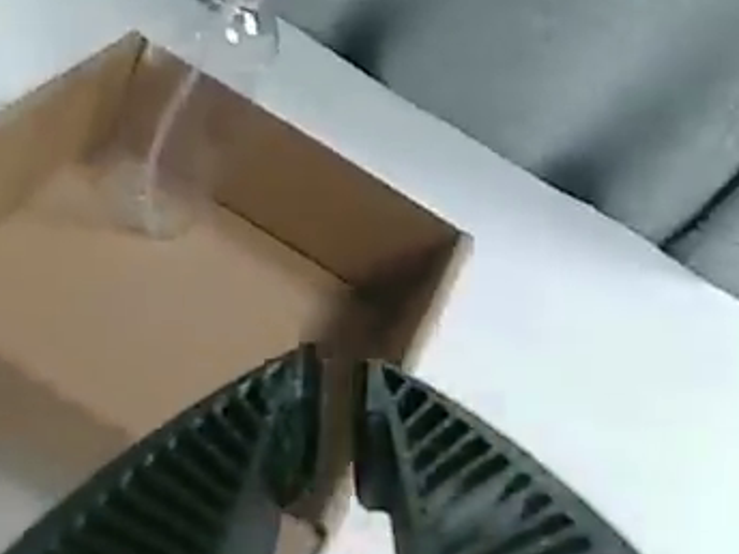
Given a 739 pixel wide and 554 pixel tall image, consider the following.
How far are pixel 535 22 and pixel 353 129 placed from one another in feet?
0.366

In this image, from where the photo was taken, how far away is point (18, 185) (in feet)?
1.172

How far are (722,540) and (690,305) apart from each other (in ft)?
0.499

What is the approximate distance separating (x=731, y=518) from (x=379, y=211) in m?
0.211

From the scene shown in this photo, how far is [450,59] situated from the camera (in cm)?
52.9

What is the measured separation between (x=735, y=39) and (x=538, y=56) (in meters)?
0.100

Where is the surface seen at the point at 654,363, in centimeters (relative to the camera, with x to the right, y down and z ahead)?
(14.2, 4.3, 48.5)

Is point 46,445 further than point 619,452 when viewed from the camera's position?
No

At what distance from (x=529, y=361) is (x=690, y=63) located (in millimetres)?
181

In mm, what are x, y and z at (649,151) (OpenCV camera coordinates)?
(155, -69, 528)

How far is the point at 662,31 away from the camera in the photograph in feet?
1.581

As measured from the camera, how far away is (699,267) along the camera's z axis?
1.847 ft

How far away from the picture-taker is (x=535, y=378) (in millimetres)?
434

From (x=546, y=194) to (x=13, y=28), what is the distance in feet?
0.951

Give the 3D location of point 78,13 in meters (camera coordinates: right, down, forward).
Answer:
(-0.143, -0.130, 0.474)

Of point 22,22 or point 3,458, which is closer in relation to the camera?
point 3,458

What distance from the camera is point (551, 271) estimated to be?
0.497m

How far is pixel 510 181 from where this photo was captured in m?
0.536

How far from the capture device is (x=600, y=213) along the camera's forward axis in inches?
22.04

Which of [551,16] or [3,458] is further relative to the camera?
[551,16]

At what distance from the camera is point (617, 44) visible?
1.619 feet
